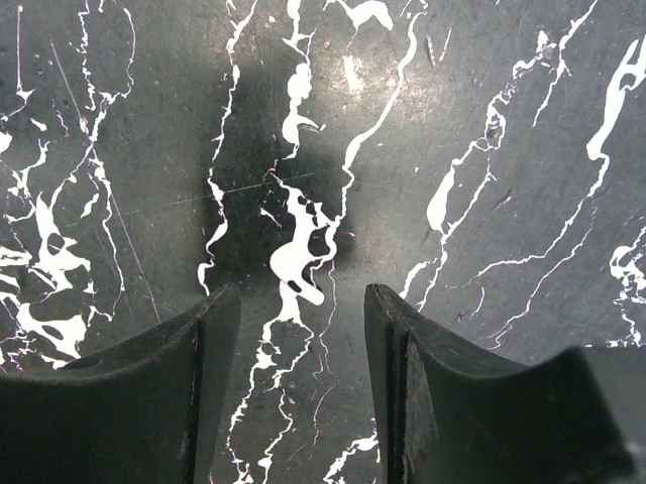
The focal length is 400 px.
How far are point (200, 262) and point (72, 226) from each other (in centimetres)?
5.1

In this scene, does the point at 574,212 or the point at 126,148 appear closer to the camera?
the point at 126,148

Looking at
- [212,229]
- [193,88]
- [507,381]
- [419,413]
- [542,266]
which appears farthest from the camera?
[542,266]

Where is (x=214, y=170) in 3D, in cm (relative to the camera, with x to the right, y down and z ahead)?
(-4.2, -2.9, 15.4)

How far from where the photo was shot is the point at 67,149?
14.5 cm

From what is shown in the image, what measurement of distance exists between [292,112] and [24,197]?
0.352 feet

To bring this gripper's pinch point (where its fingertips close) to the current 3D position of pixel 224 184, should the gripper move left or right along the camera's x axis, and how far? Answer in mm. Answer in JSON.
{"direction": "left", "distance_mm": 31}

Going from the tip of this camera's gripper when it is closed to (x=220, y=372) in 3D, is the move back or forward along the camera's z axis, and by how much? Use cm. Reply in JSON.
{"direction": "back", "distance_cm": 3.6}

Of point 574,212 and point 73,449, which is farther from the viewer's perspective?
point 574,212

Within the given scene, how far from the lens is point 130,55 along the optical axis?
0.136 m

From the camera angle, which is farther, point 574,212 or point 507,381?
point 574,212

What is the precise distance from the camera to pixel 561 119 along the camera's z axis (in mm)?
161

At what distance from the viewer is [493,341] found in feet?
0.659

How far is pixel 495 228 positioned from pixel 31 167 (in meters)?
0.189

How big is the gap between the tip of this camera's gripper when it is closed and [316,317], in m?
0.039

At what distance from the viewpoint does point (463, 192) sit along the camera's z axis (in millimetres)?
168

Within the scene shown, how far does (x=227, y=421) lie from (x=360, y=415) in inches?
2.74

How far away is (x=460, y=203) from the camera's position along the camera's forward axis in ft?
0.559

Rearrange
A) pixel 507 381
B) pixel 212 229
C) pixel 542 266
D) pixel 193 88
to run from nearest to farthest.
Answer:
pixel 507 381, pixel 193 88, pixel 212 229, pixel 542 266

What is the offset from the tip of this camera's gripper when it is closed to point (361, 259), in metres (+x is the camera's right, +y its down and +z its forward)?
(0.025, -0.011, 0.026)

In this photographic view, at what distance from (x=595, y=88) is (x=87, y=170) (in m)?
0.201

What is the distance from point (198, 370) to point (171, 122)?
9.6 cm

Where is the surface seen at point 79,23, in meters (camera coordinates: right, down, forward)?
(-0.082, -0.074, 0.131)

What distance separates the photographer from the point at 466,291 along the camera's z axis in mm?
188

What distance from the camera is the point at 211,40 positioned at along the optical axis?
137 millimetres

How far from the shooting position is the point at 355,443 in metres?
0.218

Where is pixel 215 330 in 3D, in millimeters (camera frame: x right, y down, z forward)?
(-29, 23, 107)
